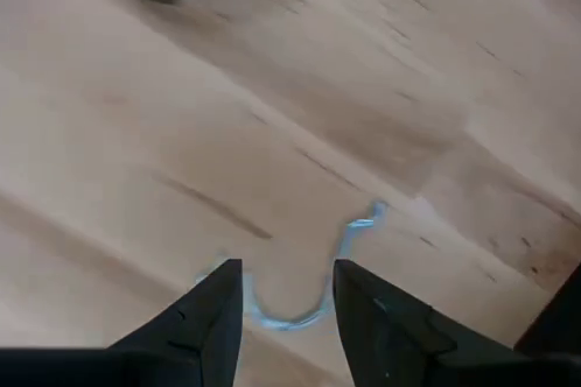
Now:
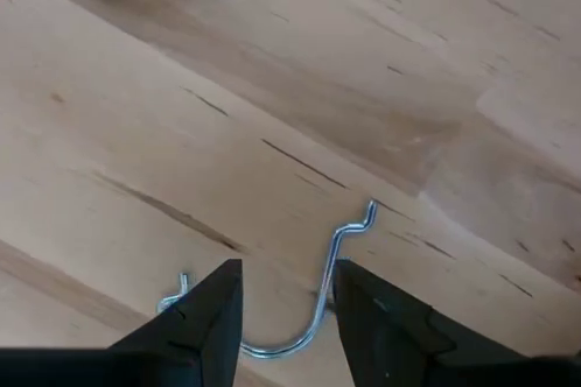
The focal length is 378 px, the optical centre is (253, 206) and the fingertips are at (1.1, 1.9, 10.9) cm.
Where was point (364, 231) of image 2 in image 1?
[371, 225]
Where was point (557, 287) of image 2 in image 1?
[515, 275]
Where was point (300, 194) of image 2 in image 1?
[321, 193]
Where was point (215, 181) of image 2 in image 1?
[252, 180]
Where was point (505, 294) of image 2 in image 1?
[476, 280]
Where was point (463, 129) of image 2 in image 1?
[453, 147]
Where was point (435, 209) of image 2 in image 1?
[428, 210]
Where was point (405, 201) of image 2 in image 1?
[405, 202]
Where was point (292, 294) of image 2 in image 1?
[308, 276]
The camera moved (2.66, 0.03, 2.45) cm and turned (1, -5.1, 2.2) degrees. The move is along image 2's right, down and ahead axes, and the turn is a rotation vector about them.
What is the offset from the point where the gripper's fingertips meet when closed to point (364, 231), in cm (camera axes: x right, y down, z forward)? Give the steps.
Match in image 1: (371, 225)
Lens distortion: small
Without the rotation = (371, 225) rotated by (-1, 5.1, -2.2) degrees = (410, 227)
Disparity in x = 410 - 364 = 46 px
Pixels from centre = 410 - 253 = 157 px
Depth = (focal length * move right - pixels from centre * move ahead) / disparity = (378 * 2.66 - 157 * 2.45) / 46 = (1005.48 - 384.65) / 46 = 620.83 / 46 = 13.5 cm
Right of the camera = (x - centre x) * depth / focal length = (364 - 253) * 13.5 / 378 = 4.0 cm
Down from the camera = (y - centre y) * depth / focal length = (231 - 206) * 13.5 / 378 = 0.9 cm
Offset = (right, down, depth) - fingertips = (4.0, 0.9, 13.5) - (1.1, 1.9, 10.9) = (2.9, -1.0, 2.6) cm
Between the fingers? no
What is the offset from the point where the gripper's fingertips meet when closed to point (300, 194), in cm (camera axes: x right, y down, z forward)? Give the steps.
Match in image 1: (321, 193)
Lens distortion: small
Without the rotation = (321, 193) rotated by (-1, 5.1, -2.2) degrees = (356, 196)
Disparity in x = 356 - 300 = 56 px
Pixels from centre = 356 - 253 = 103 px
Depth = (focal length * move right - pixels from centre * move ahead) / disparity = (378 * 2.66 - 103 * 2.45) / 56 = (1005.48 - 252.35) / 56 = 753.13 / 56 = 13.4 cm
Right of the camera = (x - centre x) * depth / focal length = (300 - 253) * 13.4 / 378 = 1.7 cm
Down from the camera = (y - centre y) * depth / focal length = (194 - 206) * 13.4 / 378 = -0.4 cm
Offset = (right, down, depth) - fingertips = (1.7, -0.4, 13.4) - (1.1, 1.9, 10.9) = (0.6, -2.3, 2.5) cm
Between the fingers? no
